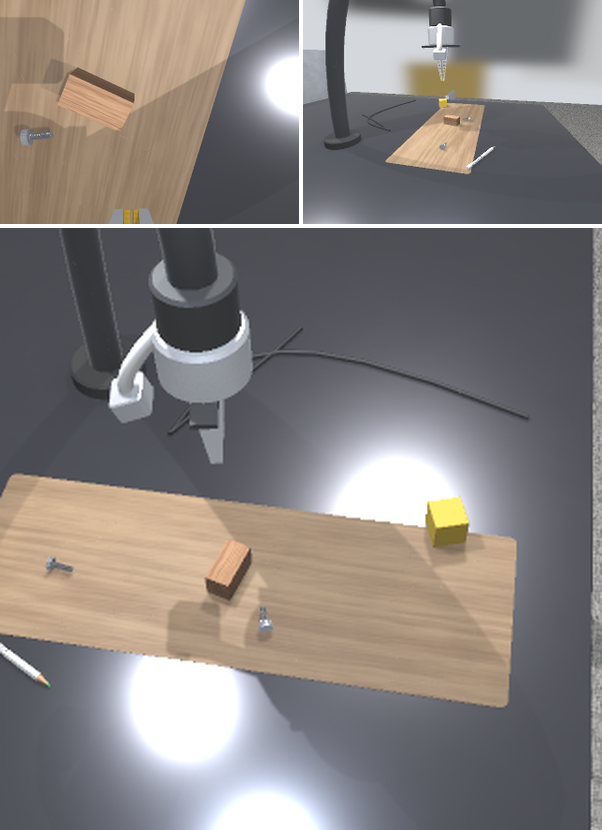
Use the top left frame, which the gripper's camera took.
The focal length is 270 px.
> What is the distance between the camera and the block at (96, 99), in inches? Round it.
Approximately 8 in.
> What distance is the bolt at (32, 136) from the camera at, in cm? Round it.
Approximately 23 cm.
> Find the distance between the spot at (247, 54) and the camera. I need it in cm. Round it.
Approximately 23 cm.
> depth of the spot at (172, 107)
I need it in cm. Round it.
Approximately 24 cm.
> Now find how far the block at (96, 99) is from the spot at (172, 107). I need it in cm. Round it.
Approximately 7 cm.
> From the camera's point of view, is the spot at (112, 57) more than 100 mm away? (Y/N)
Y.
